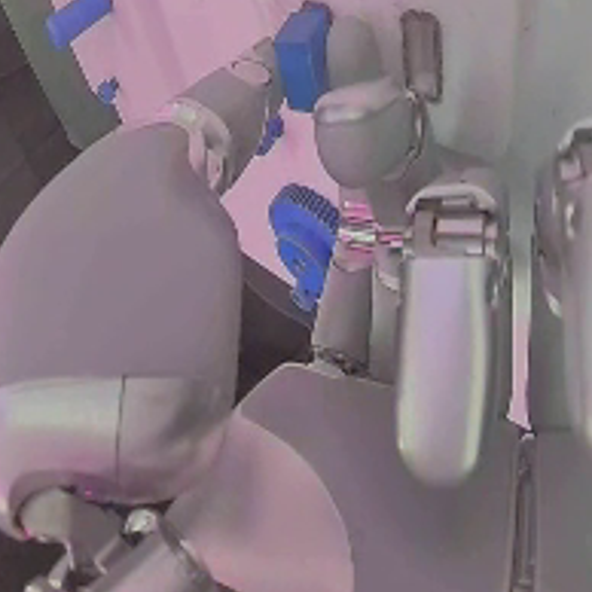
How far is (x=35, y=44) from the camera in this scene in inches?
17.47

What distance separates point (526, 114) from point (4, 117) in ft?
4.231

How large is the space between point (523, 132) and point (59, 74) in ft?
1.718

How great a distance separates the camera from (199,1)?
0.155 metres

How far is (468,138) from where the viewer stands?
11.0 cm

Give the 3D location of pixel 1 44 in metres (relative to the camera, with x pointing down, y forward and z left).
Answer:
(-0.485, 0.850, 0.813)

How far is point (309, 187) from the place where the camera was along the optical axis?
203 millimetres

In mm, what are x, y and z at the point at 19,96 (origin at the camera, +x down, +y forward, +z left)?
(-410, 973, 813)

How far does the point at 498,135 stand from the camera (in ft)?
0.335

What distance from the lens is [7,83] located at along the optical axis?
36.25 inches

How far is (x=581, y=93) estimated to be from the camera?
0.274ft

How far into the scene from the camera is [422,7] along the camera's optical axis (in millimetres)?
90

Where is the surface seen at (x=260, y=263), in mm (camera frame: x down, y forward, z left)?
(-19, 314, 27)

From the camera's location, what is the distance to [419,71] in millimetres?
104

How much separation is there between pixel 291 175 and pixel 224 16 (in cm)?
7.5
